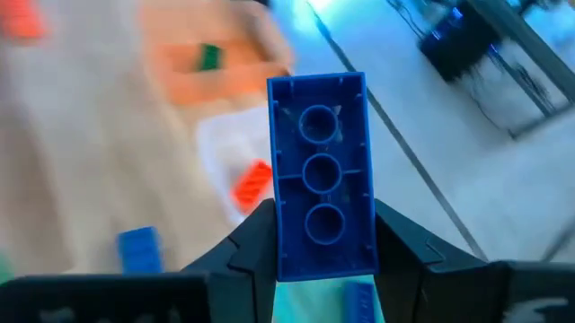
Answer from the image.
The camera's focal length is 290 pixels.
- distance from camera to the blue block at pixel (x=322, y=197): 0.1 metres
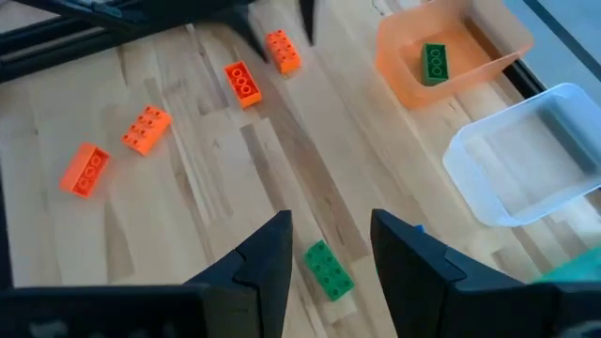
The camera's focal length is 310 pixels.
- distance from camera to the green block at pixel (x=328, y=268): 0.3 metres
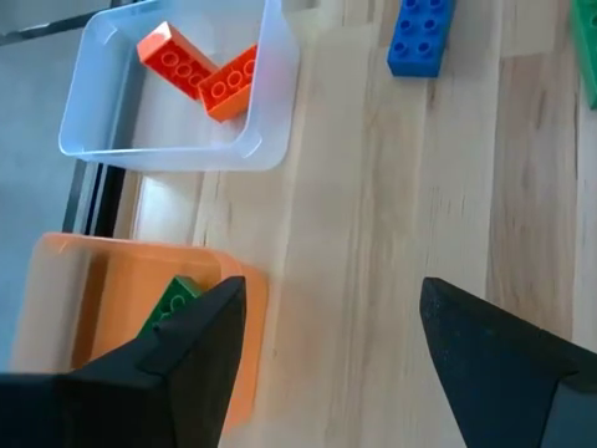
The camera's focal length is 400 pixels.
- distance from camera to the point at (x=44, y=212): 1.8 metres
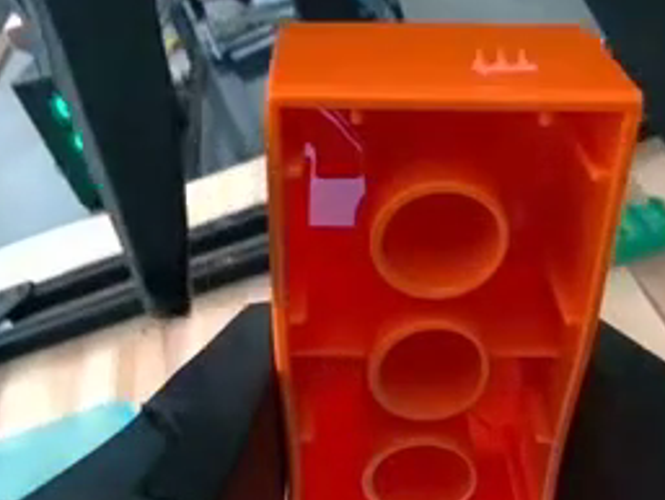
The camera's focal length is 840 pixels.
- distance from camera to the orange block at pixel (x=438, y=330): 0.1 metres
